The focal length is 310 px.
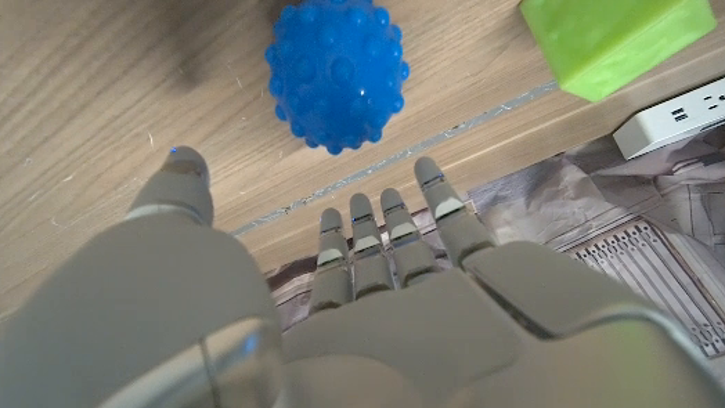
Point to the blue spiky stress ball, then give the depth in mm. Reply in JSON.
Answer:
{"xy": [335, 62], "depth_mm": 112}

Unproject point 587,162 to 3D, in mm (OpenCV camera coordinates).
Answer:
(357, -59, 512)

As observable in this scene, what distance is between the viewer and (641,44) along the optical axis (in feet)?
0.50

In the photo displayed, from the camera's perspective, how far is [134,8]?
4.64 inches

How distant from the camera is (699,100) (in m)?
0.41

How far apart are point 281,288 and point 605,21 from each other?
23.05 inches

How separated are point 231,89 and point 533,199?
0.51m

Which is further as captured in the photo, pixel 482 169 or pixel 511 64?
pixel 482 169

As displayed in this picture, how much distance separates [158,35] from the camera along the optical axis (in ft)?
0.43

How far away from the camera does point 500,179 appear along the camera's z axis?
562 millimetres

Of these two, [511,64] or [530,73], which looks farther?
[530,73]

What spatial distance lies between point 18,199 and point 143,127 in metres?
0.10

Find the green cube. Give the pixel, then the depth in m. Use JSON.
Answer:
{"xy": [615, 25], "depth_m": 0.149}

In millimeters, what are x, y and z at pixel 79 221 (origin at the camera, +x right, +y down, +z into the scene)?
(-226, 14, 238)

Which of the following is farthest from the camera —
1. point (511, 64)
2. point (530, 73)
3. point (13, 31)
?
point (530, 73)

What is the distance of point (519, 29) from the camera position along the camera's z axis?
20.3 cm

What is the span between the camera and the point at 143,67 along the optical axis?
0.458 feet

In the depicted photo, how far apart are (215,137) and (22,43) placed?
0.300ft

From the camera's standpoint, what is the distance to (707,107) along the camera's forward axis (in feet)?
1.36
